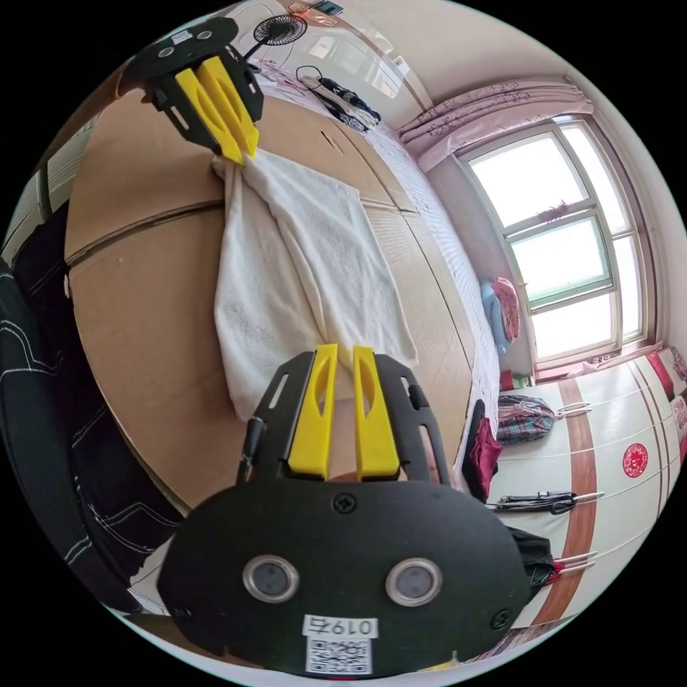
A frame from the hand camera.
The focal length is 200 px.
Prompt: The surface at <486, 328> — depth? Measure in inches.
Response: Approximately 73.7 in.

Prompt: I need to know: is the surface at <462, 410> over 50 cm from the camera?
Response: Yes

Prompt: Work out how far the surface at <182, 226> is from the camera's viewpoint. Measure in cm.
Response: Looks like 18.1 cm.

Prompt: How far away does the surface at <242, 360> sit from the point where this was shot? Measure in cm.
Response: Its depth is about 20.1 cm.

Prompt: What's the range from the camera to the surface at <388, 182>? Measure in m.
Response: 0.767 m from the camera.

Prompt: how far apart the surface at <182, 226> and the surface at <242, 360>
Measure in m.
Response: About 0.204 m, straight-line.

